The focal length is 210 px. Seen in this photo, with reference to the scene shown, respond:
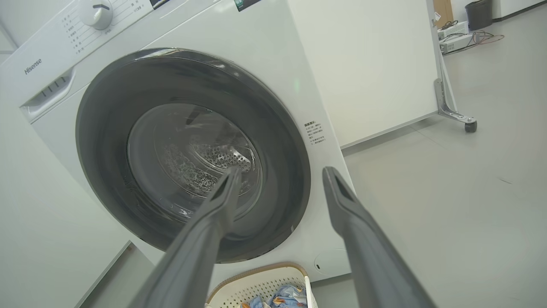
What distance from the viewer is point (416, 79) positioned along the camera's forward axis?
3.060 ft

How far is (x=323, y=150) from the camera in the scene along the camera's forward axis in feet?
1.314

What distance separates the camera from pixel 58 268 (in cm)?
84.8

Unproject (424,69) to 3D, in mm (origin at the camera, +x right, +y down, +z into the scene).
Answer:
(670, -356, 914)

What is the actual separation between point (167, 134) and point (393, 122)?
999 millimetres

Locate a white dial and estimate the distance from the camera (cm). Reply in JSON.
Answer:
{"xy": [96, 13], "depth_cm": 32.6}

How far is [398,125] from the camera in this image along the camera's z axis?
102.8 cm

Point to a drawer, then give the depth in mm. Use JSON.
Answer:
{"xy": [47, 92], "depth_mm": 412}

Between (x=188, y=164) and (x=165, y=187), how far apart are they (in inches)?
3.29

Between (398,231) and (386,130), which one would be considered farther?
(386,130)

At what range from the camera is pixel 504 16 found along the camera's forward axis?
209.7 centimetres

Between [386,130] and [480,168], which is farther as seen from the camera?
[386,130]

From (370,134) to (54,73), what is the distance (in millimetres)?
1124

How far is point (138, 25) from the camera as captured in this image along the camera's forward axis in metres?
0.342

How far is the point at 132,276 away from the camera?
97.4cm

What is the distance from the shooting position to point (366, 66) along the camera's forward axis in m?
0.918

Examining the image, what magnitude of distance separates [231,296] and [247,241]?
0.220 metres

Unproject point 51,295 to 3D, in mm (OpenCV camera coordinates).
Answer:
(-899, 591, 799)
